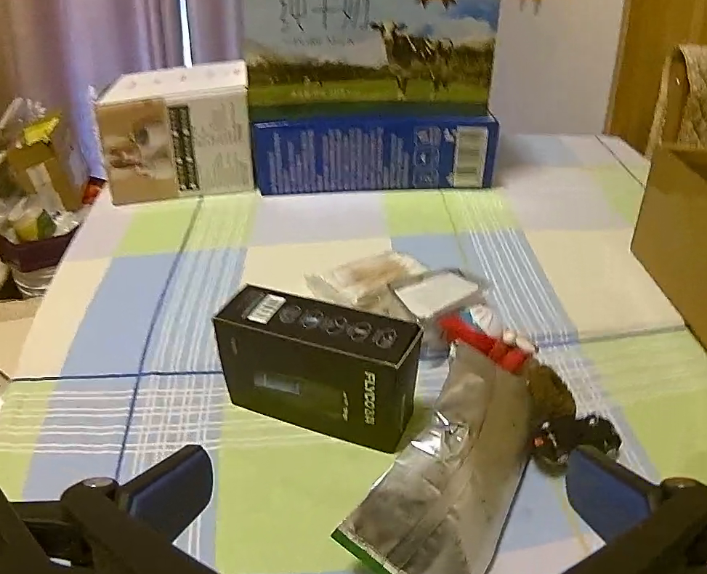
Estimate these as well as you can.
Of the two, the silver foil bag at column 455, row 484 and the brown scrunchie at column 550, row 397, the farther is the brown scrunchie.
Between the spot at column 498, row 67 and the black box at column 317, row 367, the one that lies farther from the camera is the spot at column 498, row 67.
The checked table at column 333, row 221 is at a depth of 58 cm.
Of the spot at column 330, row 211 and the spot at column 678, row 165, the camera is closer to the spot at column 678, row 165.
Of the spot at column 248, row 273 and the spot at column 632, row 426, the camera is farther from the spot at column 248, row 273.
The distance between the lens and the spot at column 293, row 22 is 52 cm.
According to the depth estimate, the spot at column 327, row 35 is 53 cm from the camera.
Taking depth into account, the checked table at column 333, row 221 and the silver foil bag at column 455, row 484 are 37 cm apart.
